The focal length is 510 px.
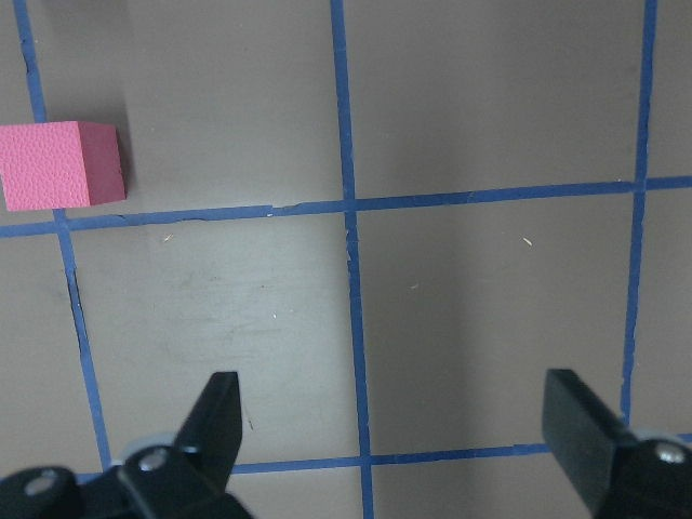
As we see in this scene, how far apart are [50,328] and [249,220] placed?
201 mm

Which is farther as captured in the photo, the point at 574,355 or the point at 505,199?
the point at 574,355

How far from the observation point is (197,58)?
1.283 ft

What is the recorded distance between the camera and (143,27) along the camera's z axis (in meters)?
0.385

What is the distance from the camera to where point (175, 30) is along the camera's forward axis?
386mm

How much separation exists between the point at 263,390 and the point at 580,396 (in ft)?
1.209

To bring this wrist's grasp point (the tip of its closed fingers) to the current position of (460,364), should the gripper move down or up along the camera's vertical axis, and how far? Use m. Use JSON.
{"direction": "down", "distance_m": 0.057}

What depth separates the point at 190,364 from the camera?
44.9cm

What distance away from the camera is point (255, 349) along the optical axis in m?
0.446

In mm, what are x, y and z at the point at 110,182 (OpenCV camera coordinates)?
(-187, -58, 387)

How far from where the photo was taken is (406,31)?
389mm

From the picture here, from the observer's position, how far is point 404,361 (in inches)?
17.72

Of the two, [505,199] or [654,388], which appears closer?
[505,199]

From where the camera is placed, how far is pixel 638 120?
0.405 m

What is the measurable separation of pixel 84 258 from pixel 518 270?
36.7 cm

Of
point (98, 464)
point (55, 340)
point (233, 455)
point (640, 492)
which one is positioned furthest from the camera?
point (98, 464)

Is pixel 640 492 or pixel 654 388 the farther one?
pixel 654 388

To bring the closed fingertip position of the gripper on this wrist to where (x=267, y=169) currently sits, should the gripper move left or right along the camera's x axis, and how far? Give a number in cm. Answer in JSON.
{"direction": "left", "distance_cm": 8.2}

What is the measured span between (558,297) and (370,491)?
0.251m

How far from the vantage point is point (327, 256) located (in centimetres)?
42.8

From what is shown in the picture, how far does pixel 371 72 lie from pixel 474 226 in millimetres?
149

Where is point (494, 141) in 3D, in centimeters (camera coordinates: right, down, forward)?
(11.2, -9.4, 40.7)

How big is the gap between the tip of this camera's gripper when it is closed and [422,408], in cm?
32.1

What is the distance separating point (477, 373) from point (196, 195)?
0.945 feet

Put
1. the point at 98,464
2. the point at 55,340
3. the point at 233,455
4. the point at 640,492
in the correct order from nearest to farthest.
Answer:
1. the point at 640,492
2. the point at 233,455
3. the point at 55,340
4. the point at 98,464

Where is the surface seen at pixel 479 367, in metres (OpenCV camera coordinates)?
(0.111, 0.098, 0.452)

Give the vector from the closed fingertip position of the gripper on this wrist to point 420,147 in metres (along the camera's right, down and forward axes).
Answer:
(0.041, -0.128, 0.249)
